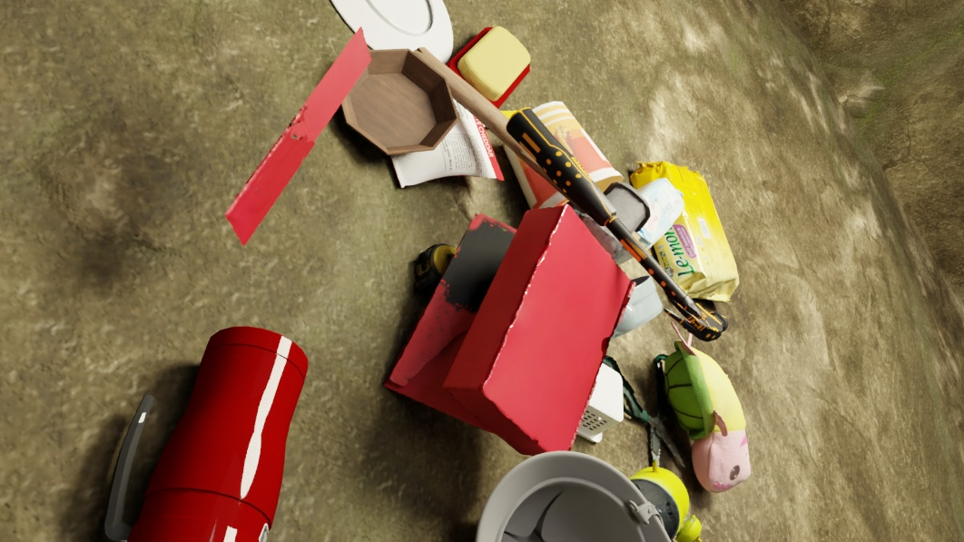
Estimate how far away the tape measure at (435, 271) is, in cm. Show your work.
Edge pixels: (446, 244), (416, 295)
Actual size parallel to the image plane ~ 6.2 cm
Size in the image = sqrt((446 - 416)**2 + (295 - 244)**2) = 59 px
Focal length ~ 830 px
Depth = focal length * actual size / size in the image = 830 * 6.2 / 59 = 87.2 cm
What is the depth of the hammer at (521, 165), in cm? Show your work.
Edge pixels: (419, 51), (624, 251)
Actual size parallel to the image plane ~ 32.2 cm
Size in the image = sqrt((624 - 419)**2 + (251 - 51)**2) = 286 px
Depth = focal length * actual size / size in the image = 830 * 32.2 / 286 = 93.4 cm
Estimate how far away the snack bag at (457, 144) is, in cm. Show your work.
Edge pixels: (392, 162), (497, 162)
Actual size parallel to the image plane ~ 12.0 cm
Size in the image = 497 - 392 = 105 px
Depth = focal length * actual size / size in the image = 830 * 12.0 / 105 = 94.9 cm
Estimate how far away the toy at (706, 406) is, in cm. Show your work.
Edge pixels: (674, 320), (736, 486)
Actual size parallel to the image plane ~ 23.3 cm
Size in the image = sqrt((736 - 674)**2 + (486 - 320)**2) = 177 px
Depth = focal length * actual size / size in the image = 830 * 23.3 / 177 = 109.3 cm
